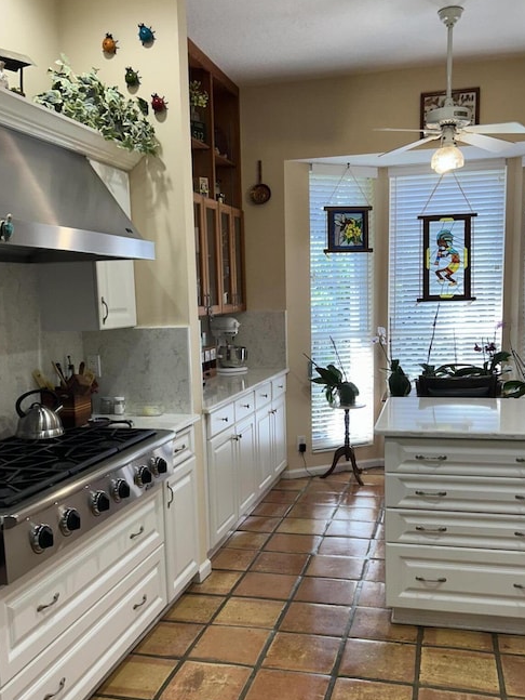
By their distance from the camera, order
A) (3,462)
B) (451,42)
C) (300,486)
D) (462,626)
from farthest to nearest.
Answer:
(300,486), (451,42), (462,626), (3,462)

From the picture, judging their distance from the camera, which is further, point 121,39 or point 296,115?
point 296,115

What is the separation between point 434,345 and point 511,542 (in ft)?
9.60

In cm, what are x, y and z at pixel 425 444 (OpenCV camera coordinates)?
(69, 40, 286)

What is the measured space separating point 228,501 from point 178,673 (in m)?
1.41

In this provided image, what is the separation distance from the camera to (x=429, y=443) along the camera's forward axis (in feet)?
9.34

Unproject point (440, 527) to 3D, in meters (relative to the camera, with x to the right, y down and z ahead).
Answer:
(0.77, 0.76, 2.86)

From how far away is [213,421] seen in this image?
12.0 feet

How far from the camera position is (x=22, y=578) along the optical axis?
1.98 m

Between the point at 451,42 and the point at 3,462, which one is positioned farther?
the point at 451,42

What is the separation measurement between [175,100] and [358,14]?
1.37m

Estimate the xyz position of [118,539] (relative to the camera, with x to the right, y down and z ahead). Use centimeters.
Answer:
(-56, 73, 256)

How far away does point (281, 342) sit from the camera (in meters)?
5.35

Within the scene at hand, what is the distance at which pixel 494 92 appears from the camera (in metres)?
4.84

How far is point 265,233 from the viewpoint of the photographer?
5.29m

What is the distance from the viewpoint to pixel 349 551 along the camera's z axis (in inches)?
151

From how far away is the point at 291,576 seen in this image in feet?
11.6

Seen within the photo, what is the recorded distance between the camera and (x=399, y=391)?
4997 millimetres

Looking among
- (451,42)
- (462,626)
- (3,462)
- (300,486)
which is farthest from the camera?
(300,486)

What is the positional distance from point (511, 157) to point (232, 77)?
7.26 feet

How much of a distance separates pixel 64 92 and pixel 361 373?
11.1 ft

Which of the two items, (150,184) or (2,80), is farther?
(150,184)

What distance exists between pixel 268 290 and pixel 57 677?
3601 millimetres
